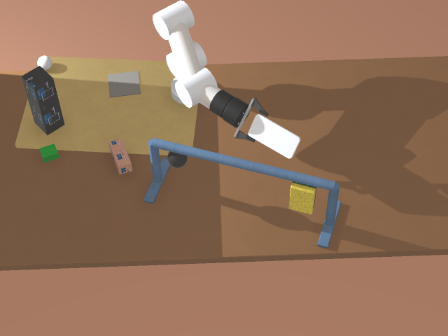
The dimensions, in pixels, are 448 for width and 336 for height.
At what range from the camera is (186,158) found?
244.5 centimetres

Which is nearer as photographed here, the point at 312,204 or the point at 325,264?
the point at 312,204

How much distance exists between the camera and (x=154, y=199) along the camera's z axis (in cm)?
253.2

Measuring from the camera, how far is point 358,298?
3082 mm

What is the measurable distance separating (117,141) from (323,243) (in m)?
0.681

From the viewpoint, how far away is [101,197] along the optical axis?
8.373 ft

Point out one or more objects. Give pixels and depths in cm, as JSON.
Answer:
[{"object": "ball", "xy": [45, 62], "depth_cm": 282.3}, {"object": "phone", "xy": [274, 136], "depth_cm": 246.7}]

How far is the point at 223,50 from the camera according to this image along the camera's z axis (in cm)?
382.1

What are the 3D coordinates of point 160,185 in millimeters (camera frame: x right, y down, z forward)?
(-183, 52, 2562)

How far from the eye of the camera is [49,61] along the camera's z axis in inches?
111.45

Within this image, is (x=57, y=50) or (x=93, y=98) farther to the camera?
(x=57, y=50)

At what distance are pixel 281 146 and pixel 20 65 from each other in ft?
5.632

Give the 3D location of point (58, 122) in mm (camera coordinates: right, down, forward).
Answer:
(-502, -137, 2691)

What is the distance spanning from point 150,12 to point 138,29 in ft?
0.398

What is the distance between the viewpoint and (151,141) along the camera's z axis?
243.9cm

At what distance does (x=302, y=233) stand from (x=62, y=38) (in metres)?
1.845

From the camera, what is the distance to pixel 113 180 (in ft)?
8.485

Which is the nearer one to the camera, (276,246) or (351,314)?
(276,246)
